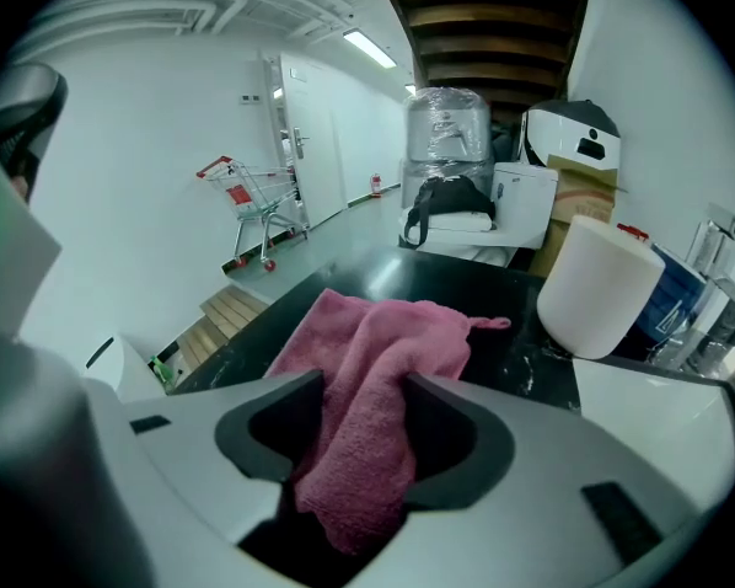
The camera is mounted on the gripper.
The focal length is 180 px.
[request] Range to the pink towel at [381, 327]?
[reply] That's 4.2 inches.
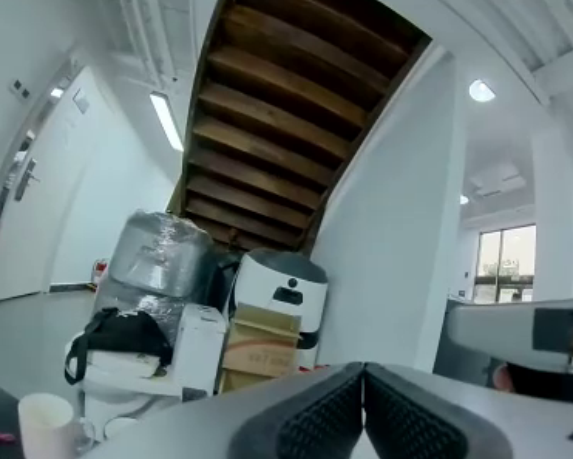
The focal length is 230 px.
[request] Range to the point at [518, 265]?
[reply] That's 167.9 inches.
